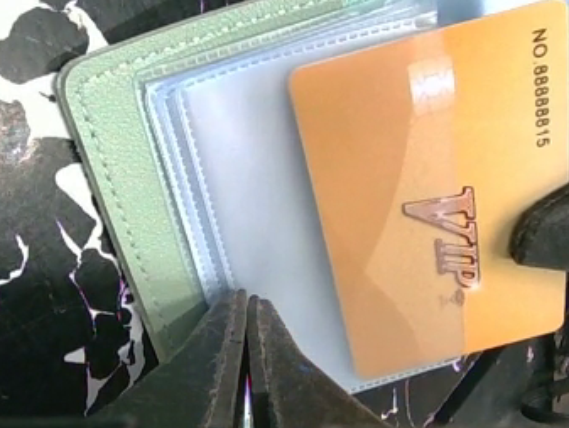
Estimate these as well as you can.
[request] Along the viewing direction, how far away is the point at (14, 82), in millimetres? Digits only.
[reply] 106
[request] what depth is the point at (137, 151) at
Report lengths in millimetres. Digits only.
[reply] 121
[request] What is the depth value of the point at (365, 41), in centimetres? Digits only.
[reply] 13
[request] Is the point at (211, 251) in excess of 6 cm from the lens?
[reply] yes
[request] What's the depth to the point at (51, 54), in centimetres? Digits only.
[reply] 11
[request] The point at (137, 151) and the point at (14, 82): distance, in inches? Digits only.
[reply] 1
